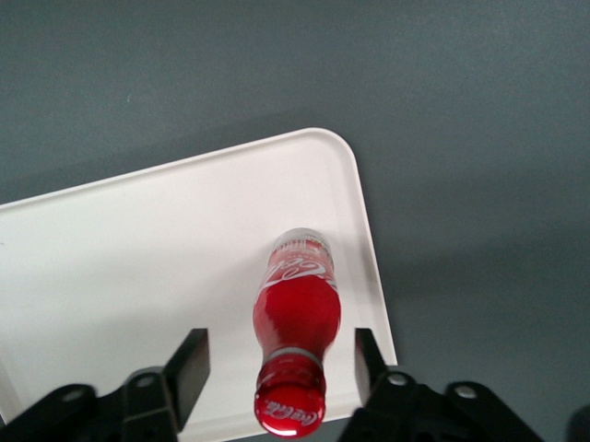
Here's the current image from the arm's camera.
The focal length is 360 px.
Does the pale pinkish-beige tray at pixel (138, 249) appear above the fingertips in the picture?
yes
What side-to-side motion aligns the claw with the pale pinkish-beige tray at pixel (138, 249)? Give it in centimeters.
13.2 cm left
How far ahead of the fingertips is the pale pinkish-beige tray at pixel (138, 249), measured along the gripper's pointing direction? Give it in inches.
6.2 in
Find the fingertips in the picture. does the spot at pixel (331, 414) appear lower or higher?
lower
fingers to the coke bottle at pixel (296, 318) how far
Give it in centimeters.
1.9 cm
